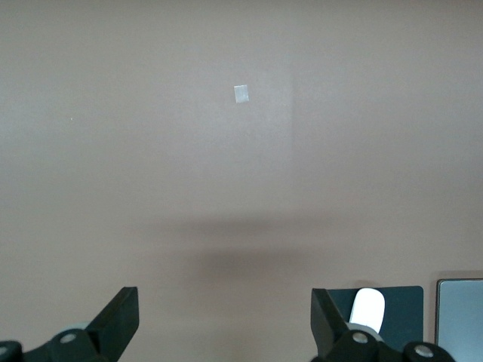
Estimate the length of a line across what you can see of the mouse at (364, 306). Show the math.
Physical size ≈ 5.6 cm
Edges: (353, 303), (383, 313)
Size in pixels = √((383 - 353)² + (313 - 303)²) = 32 px
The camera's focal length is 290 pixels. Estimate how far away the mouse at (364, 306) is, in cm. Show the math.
Depth = focal length × physical size / size in pixels = 290 × 5.6 / 32 = 50.8 cm
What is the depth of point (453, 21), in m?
0.507
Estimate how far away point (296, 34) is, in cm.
51.9
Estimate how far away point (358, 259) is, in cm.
55.7
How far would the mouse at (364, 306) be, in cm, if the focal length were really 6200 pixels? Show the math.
Depth = focal length × physical size / size in pixels = 6200 × 5.6 / 32 = 1085.0 cm
